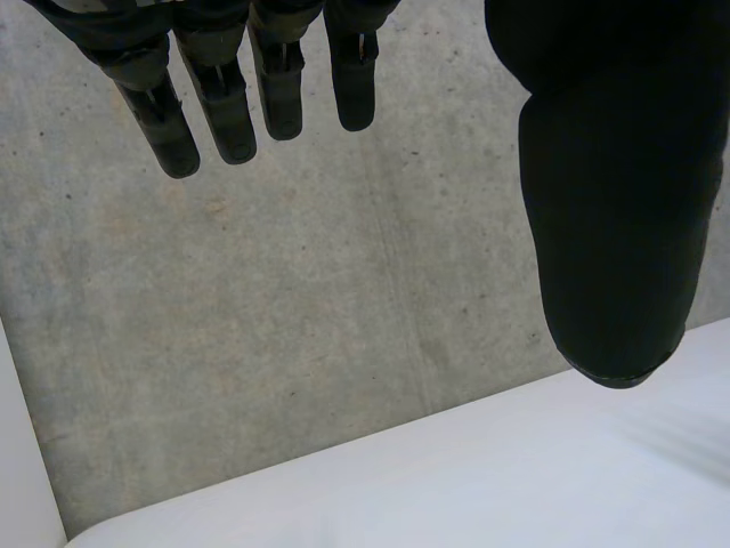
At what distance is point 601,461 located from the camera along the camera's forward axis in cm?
51.7

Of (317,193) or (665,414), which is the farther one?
(317,193)

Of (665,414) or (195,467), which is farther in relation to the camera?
(195,467)

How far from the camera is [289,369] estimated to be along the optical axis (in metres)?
0.701

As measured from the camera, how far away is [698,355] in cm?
71.7

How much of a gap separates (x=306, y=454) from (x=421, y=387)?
0.214 metres

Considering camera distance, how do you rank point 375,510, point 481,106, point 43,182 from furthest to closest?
point 481,106 > point 43,182 > point 375,510

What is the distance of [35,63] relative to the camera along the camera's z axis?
62.5 cm

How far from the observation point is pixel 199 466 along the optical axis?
26.69 inches

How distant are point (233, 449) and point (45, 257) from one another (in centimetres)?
39.1

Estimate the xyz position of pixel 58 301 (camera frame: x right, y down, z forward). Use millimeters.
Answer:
(-442, 35, 638)

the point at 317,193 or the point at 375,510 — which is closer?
the point at 375,510

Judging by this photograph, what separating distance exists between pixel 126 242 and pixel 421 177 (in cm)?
46.4

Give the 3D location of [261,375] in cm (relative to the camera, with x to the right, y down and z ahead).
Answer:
(-16.2, 15.1, 69.3)

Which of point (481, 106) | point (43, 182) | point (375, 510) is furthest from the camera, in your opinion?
point (481, 106)

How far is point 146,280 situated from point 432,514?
0.504 meters

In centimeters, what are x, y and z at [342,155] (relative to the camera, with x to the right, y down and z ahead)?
(-3.7, -19.3, 71.0)

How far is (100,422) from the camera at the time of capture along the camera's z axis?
2.136ft

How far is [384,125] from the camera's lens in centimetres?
72.2

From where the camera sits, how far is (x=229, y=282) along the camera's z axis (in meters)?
0.681

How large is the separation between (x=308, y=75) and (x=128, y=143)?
0.288 m

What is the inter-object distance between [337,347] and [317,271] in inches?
4.94

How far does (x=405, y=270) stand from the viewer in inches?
28.87
